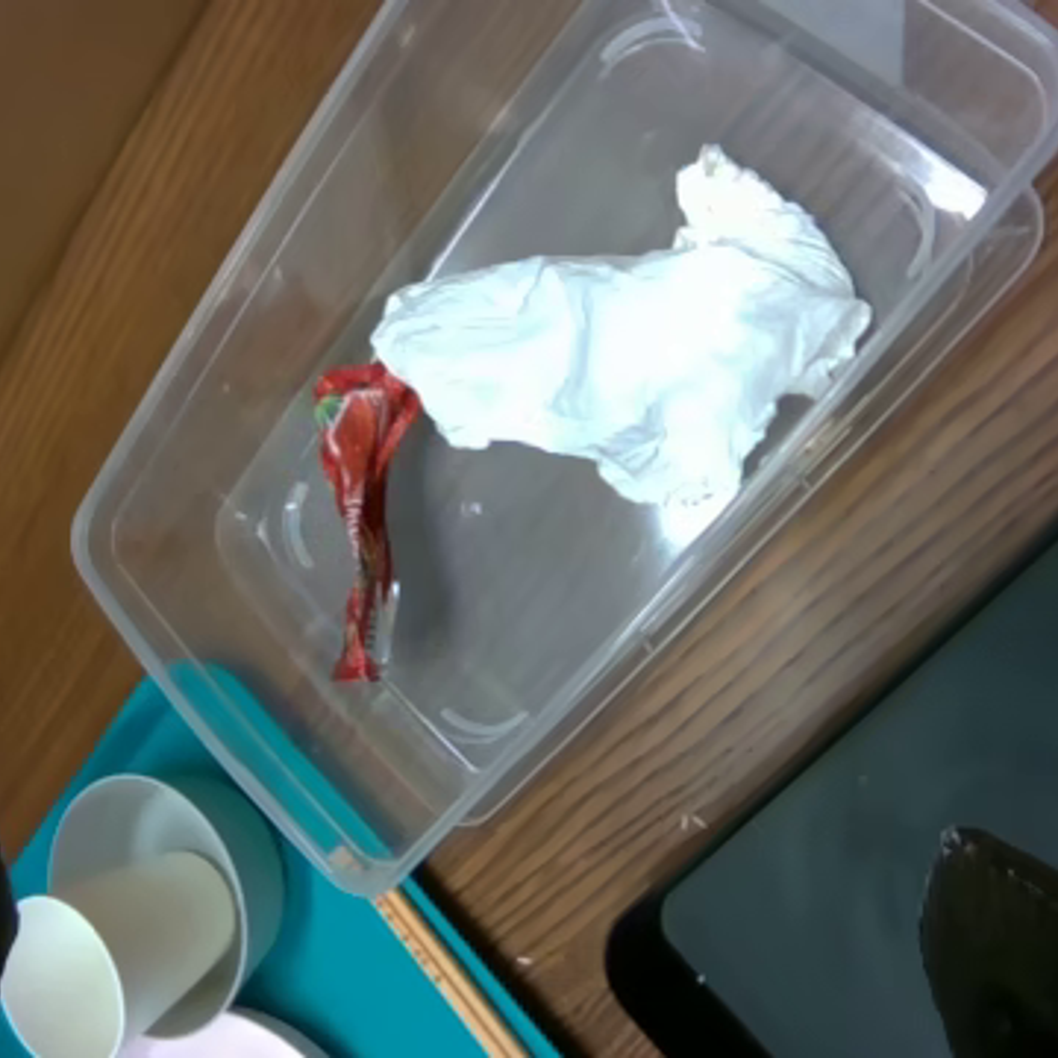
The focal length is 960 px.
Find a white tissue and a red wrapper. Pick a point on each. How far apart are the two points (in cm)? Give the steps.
White tissue: at (618, 362), depth ≈ 33.6 cm
Red wrapper: at (362, 398), depth ≈ 40.0 cm
Offset in the image plane ≈ 9.7 cm
Depth offset = 40.0 - 33.6 = 6.4 cm
Total distance = √(offset in the image plane² + depth offset²) = √(9.7² + 6.4²) = 11.6 cm
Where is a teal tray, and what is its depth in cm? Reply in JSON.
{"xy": [342, 985], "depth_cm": 44.4}
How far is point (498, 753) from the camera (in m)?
0.40
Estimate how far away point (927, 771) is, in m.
0.33
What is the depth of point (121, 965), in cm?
38.5
